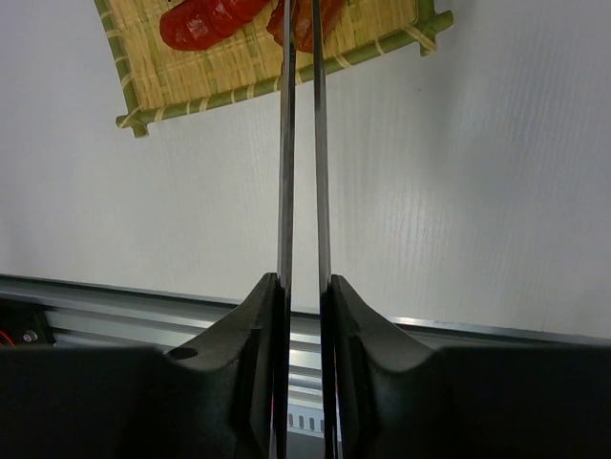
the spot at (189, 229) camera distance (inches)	12.4
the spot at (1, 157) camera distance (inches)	13.2
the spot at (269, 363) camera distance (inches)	4.2
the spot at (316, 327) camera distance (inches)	12.7
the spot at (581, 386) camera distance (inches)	1.3
